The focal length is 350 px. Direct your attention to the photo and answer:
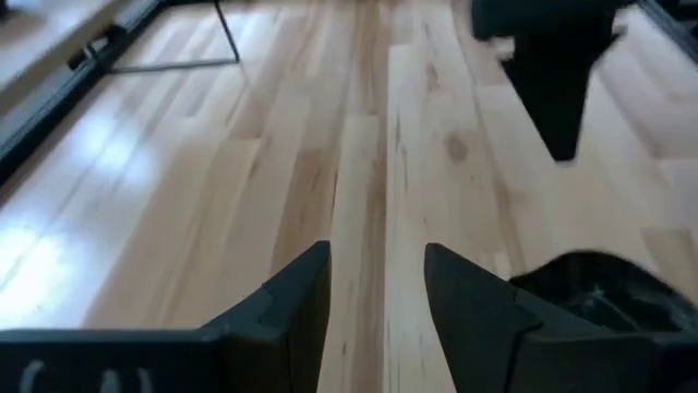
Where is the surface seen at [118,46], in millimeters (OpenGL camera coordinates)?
(-356, 235, -533)

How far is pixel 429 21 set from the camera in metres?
0.496

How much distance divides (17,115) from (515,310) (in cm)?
56.6

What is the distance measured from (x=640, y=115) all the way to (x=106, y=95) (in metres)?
0.618

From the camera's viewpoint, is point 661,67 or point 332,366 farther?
point 661,67

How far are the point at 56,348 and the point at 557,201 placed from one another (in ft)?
1.029

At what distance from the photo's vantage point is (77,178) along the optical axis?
14.36 inches

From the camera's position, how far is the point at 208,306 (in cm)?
25.7

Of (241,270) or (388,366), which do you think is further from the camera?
(241,270)

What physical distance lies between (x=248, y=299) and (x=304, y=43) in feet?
1.617

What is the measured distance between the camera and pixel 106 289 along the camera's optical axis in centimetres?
27.5

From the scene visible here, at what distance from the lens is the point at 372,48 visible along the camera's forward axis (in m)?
0.464

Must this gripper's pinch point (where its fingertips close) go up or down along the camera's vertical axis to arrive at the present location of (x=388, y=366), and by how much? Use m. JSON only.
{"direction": "down", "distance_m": 0.083}

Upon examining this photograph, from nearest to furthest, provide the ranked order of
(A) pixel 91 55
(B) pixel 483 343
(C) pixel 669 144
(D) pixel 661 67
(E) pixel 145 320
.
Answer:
(B) pixel 483 343 → (E) pixel 145 320 → (C) pixel 669 144 → (D) pixel 661 67 → (A) pixel 91 55

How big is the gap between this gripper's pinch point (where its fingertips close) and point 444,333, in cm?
2.8

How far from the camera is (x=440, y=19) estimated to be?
497mm

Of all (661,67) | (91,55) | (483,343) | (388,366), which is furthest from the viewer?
(91,55)

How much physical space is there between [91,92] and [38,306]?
0.329 m

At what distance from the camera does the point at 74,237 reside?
1.029ft

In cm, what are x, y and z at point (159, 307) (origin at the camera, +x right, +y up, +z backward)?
(-14.2, -7.9, -26.0)

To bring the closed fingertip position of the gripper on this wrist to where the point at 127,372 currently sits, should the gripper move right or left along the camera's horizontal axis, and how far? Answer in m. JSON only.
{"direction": "left", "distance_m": 0.033}

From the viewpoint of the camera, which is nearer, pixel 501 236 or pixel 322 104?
pixel 501 236

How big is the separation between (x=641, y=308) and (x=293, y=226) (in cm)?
24.0

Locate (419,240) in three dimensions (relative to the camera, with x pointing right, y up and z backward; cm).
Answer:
(5.2, -3.1, -27.2)

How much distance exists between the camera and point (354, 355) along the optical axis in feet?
0.735

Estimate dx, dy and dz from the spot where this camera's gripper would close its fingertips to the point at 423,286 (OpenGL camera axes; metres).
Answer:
(0.041, -0.041, -0.138)

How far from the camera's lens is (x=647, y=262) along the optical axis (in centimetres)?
23.9
